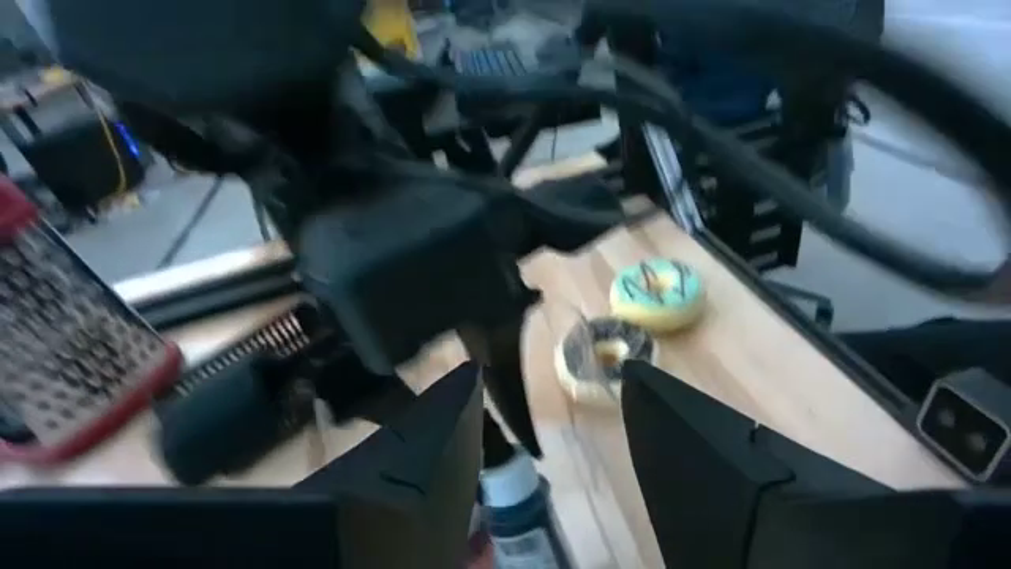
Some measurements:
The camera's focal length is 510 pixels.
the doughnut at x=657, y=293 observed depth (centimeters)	44.1
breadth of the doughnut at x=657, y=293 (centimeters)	7.8
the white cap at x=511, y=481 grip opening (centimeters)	1.6
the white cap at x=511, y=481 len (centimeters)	2.4
